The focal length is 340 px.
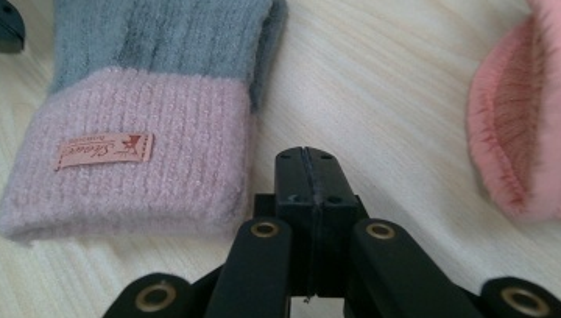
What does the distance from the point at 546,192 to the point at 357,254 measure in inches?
2.53

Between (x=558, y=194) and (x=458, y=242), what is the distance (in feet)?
0.120

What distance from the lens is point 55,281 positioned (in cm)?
13.1

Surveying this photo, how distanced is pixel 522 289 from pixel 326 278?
36mm

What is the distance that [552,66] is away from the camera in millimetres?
91

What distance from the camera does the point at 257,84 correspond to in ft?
0.483

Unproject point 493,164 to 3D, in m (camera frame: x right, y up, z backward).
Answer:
(0.076, -0.002, -0.123)

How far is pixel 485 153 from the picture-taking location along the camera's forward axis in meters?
0.126

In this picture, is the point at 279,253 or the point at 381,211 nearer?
the point at 279,253

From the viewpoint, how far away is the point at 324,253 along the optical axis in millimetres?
76

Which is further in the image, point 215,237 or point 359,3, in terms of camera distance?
point 359,3

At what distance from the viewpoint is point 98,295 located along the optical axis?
128mm

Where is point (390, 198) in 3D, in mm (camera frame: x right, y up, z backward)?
(41, -15, -130)

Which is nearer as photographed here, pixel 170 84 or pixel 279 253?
pixel 279 253

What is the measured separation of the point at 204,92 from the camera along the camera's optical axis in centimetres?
13.2

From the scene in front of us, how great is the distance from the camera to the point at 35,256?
13.5 cm

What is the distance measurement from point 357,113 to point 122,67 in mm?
98

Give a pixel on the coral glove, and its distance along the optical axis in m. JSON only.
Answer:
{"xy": [538, 109], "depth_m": 0.095}
